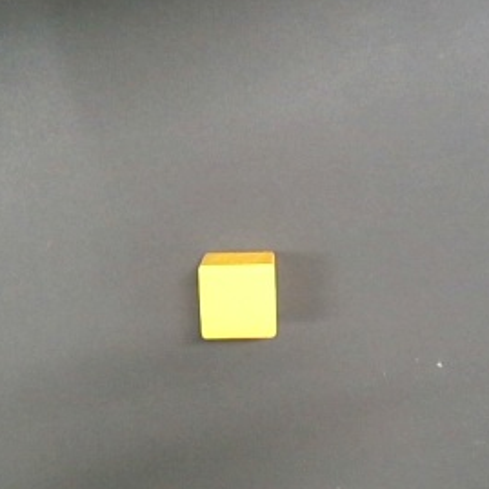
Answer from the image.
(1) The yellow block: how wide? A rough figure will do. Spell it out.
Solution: Five centimetres.
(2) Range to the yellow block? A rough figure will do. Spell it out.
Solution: Forty-six centimetres.
